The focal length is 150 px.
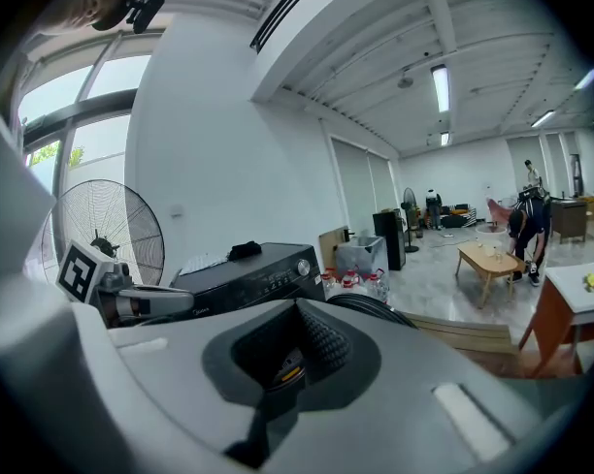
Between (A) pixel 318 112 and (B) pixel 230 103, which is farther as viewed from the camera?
(A) pixel 318 112

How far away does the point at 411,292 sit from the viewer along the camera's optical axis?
5.316ft

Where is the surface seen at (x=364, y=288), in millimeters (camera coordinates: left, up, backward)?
(-531, -411, -1075)

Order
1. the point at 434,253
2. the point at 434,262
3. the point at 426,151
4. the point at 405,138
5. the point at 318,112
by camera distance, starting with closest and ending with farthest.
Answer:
the point at 318,112
the point at 434,262
the point at 434,253
the point at 405,138
the point at 426,151

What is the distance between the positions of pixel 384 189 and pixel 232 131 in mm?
4137

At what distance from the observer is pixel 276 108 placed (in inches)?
55.53

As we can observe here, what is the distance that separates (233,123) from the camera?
1.128m

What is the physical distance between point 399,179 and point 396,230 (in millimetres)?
3712

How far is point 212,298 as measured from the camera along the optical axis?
38.3cm

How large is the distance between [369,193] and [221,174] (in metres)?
3.060

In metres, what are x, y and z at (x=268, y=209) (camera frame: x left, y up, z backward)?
(0.276, 0.261, -1.384)

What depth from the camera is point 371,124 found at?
246.8 centimetres

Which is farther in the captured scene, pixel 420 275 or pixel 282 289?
pixel 420 275

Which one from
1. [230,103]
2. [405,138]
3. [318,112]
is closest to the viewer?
[230,103]

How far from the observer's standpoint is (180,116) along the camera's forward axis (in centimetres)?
82.4

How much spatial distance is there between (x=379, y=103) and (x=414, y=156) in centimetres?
357.8

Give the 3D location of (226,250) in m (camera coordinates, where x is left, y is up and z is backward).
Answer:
(0.581, -0.116, -1.151)

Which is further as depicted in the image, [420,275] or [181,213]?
[420,275]

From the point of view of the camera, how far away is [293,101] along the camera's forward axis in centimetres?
148.3

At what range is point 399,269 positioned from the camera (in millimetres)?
2255

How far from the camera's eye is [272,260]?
0.560 meters

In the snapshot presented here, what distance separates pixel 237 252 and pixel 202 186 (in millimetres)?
712

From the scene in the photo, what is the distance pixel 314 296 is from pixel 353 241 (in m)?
1.480
